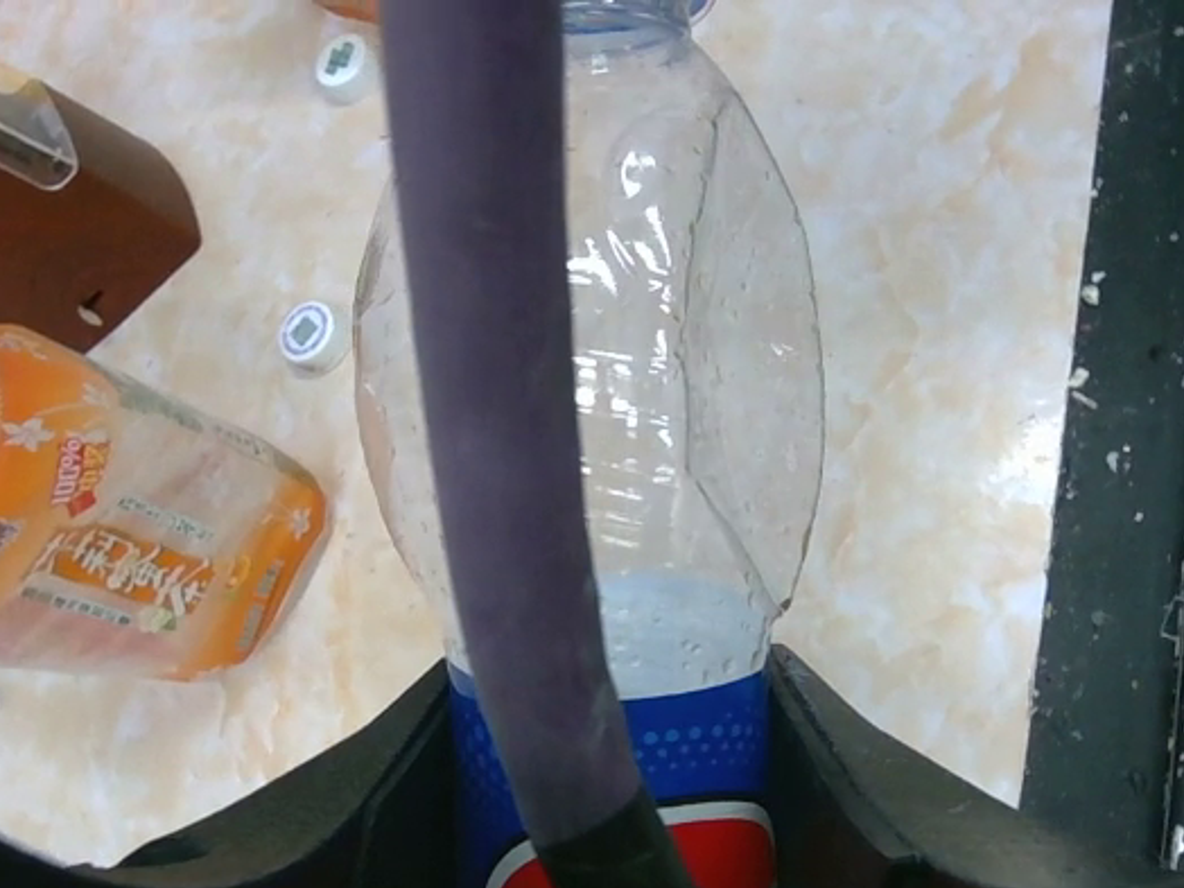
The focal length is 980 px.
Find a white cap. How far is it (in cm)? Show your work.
Position in the image: (310, 337)
Edge pixels: (314, 301), (314, 376)
Apparent size = 376 - 301 = 75 px
Actual size ~ 3.5 cm
Distance = focal length * actual size / apparent size = 980 * 3.5 / 75 = 45.7 cm
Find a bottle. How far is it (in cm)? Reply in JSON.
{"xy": [64, 529], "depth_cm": 30.0}
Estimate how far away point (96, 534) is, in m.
0.31
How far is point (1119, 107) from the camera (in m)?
0.33
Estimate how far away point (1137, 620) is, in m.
0.29
